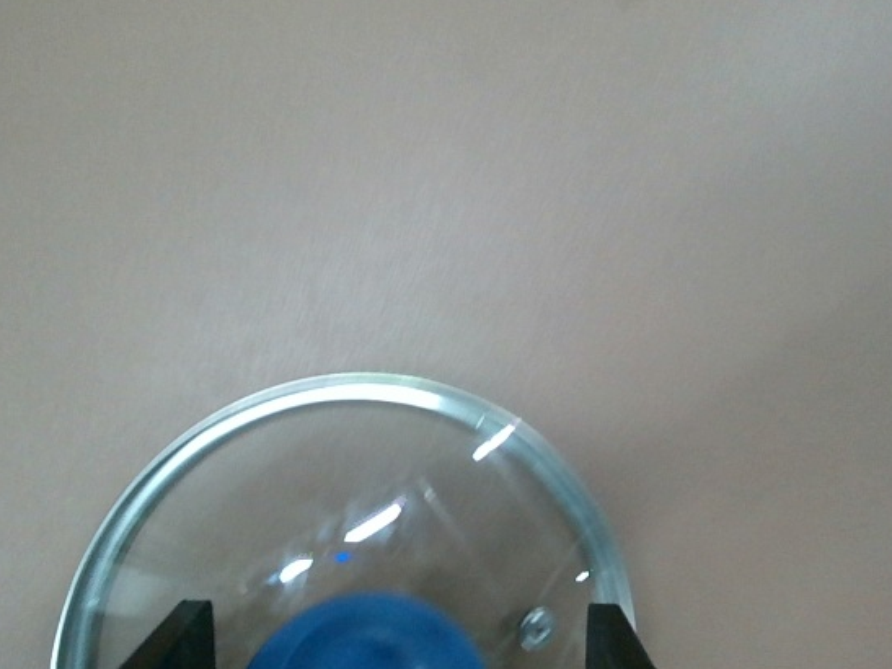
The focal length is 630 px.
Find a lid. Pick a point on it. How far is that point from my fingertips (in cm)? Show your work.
Where the fingertips would meet: pixel (404, 614), depth ≈ 16.4 cm
Lid: pixel (346, 511), depth ≈ 19.4 cm
Ahead = object depth - fingertip depth = 19.4 - 16.4 = 3.0 cm
Right of the fingertips ≈ -1.9 cm
Down from the fingertips ≈ -2.1 cm
Total distance = sqrt(ahead^2 + right^2 + down^2) = sqrt(3.0^2 + (-1.9)^2 + (-2.1)^2) = 4.1 cm
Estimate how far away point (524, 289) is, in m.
0.210
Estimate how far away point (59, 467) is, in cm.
18.5
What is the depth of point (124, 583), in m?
0.183
